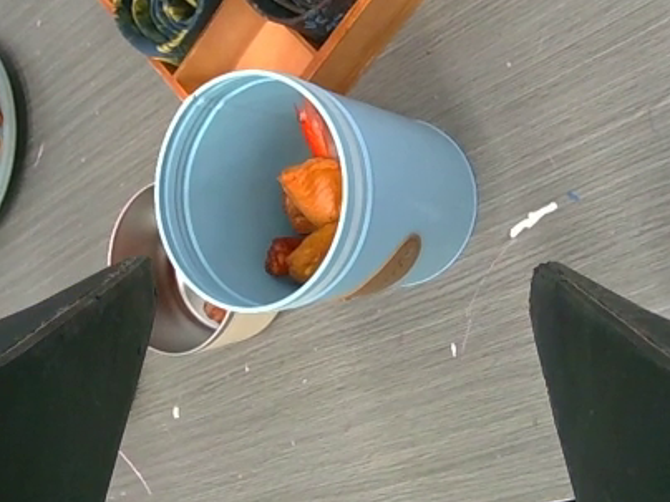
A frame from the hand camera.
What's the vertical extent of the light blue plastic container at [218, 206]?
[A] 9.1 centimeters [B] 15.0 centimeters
[B]
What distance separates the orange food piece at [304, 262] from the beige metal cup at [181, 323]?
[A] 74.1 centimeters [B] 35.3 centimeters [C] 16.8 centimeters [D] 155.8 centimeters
[C]
